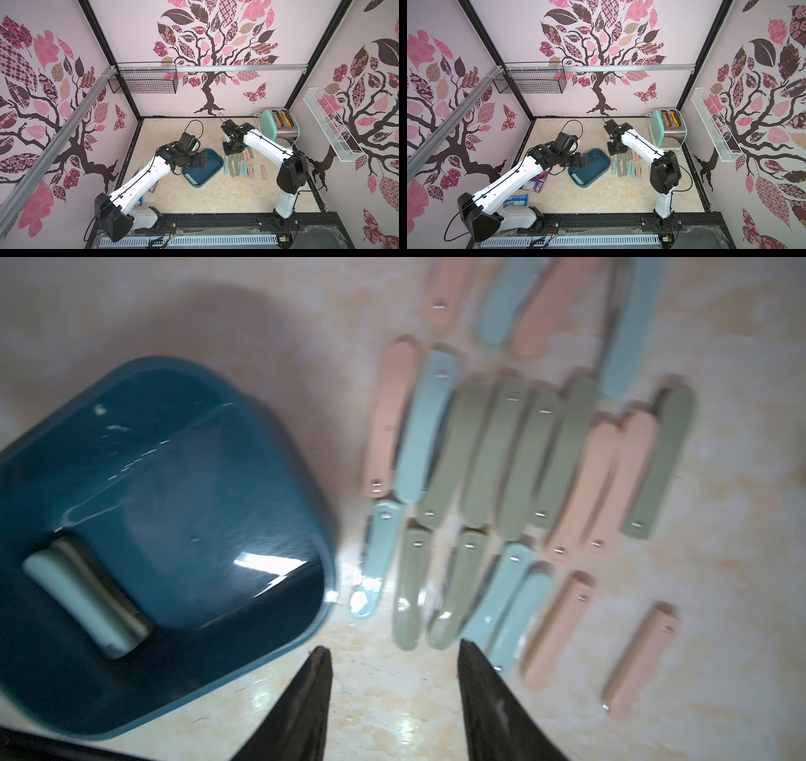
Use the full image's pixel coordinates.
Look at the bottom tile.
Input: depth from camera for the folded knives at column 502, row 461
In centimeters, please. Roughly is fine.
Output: 20 centimeters
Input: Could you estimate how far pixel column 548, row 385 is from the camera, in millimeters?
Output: 193 millimeters
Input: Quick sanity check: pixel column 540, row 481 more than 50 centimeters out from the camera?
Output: No
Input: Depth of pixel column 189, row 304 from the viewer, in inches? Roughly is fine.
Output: 7 inches
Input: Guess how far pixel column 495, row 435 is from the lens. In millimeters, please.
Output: 196 millimeters
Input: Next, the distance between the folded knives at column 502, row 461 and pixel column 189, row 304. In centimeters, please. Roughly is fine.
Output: 23 centimeters
